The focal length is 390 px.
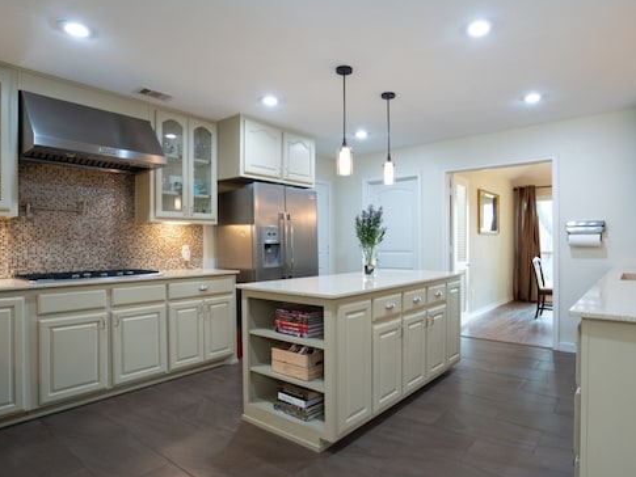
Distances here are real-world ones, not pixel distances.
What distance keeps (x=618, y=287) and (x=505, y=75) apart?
1.79 m

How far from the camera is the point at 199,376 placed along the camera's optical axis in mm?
3564

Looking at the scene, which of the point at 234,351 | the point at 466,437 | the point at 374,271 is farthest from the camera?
the point at 234,351

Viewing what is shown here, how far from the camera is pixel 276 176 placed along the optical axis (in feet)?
14.2

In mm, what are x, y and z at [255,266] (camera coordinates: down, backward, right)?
(281, -3970, -610)

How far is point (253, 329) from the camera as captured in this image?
260cm

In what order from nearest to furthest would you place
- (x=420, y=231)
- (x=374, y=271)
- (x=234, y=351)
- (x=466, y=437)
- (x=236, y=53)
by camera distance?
(x=466, y=437), (x=236, y=53), (x=374, y=271), (x=234, y=351), (x=420, y=231)

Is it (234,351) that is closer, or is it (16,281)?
(16,281)

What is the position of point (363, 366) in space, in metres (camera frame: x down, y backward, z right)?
(0.76, -2.31, 0.28)

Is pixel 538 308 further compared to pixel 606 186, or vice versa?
pixel 538 308

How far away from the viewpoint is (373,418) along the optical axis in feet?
8.16

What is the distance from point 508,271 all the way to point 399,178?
3559 mm

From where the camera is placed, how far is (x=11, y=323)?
2671 mm

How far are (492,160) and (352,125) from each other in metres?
1.71

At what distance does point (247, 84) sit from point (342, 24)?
1176 millimetres

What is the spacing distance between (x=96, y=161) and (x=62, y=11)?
1.30 meters

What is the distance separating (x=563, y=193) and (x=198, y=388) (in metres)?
4.00

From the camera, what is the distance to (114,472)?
6.86ft

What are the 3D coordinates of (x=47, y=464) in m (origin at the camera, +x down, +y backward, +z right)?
(1.20, -2.20, -1.43)

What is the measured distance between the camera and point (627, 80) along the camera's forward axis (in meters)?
2.95

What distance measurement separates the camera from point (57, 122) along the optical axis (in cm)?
300

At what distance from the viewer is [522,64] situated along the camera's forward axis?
2.74 m

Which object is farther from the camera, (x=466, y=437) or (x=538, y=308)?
(x=538, y=308)
